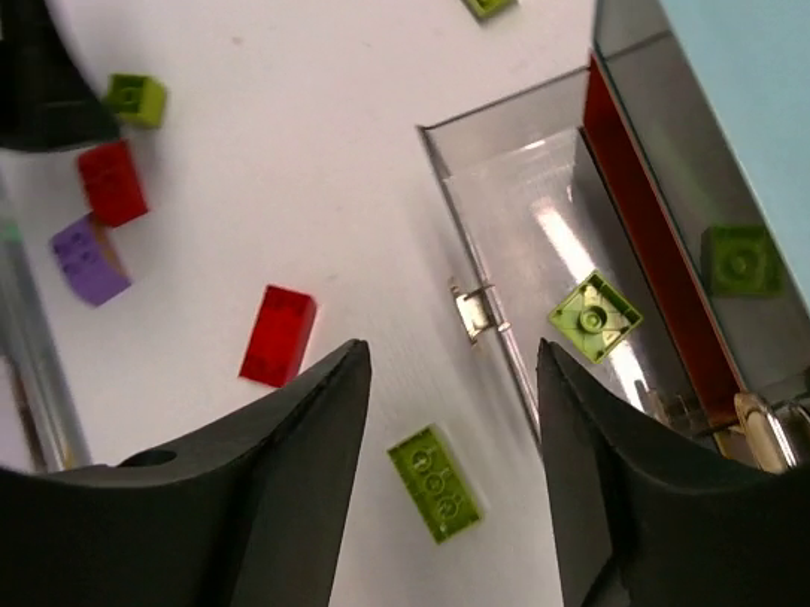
If this photo were mirrored horizontally, which would appear on the right, the dark green lego seen at (422,460) or the small yellow-green brick seen at (137,97)?
The small yellow-green brick
Which side of the image is free of the small yellow-green brick seen at (137,97), right or left?
Right
Moving your eyes downward from the top of the picture, which do you hit first: the red lego seen at (287,313) or the small yellow-green brick seen at (137,97)?
The small yellow-green brick
